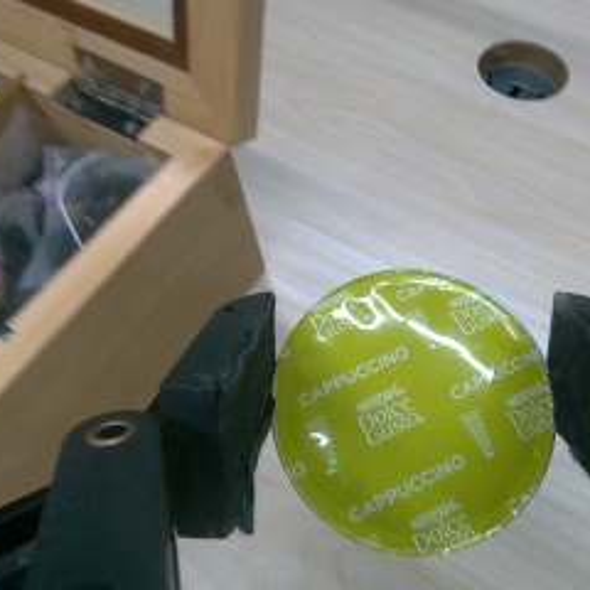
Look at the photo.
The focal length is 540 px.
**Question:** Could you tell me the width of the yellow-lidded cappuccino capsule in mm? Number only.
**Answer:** 45

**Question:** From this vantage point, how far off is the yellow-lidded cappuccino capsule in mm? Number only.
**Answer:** 84

